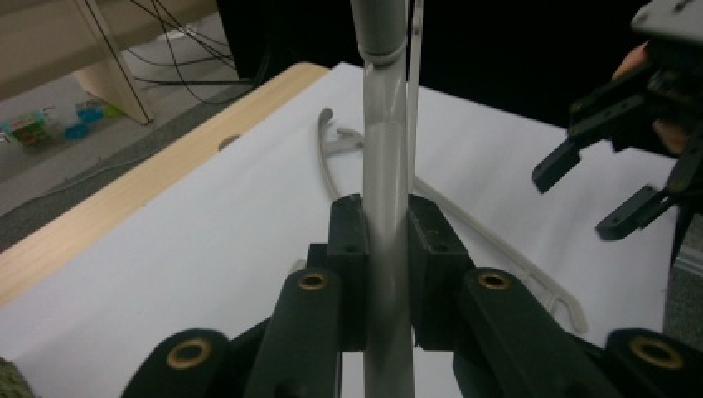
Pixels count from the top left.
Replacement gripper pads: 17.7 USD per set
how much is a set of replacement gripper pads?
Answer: A set of replacement gripper pads costs 17.7 USD.
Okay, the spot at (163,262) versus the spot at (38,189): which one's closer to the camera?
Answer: the spot at (163,262)
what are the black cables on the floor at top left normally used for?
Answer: Carrying power or data
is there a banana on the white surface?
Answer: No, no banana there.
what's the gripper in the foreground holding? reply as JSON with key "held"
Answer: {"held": "pale grey tube"}
